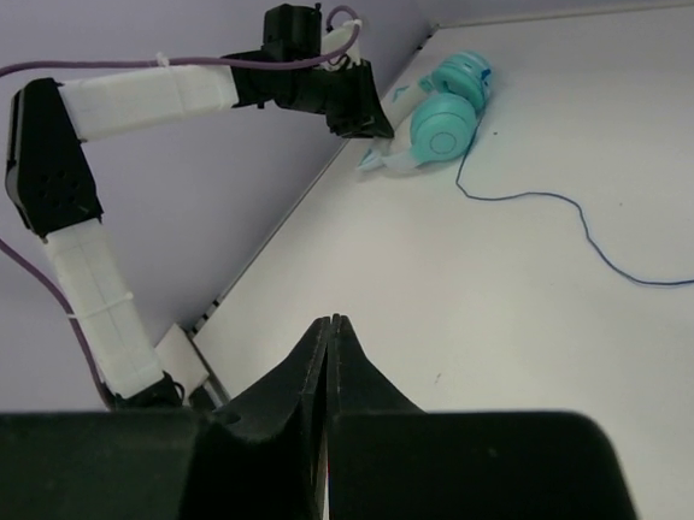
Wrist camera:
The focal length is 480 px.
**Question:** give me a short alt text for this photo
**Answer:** a white and black robot arm reaches toward teal headphones on a white table.

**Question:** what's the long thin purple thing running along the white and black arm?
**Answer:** a cable

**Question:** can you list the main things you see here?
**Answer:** robot arm, headphones, cables, white table, black gripper

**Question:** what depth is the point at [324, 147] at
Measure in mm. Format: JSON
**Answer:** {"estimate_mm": 871}

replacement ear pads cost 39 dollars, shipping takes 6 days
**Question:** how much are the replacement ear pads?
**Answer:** the replacement ear pads cost 39 dollars.

